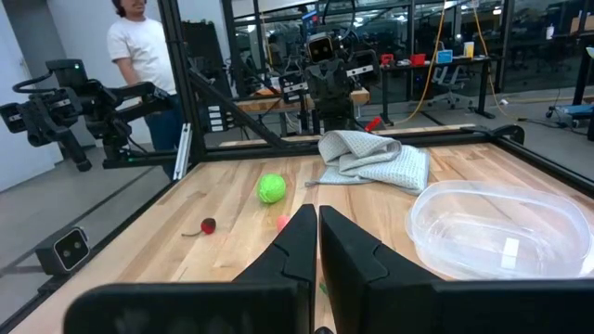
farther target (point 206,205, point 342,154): point 342,154
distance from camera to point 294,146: 779 mm
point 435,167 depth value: 607 mm
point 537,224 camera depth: 393 mm
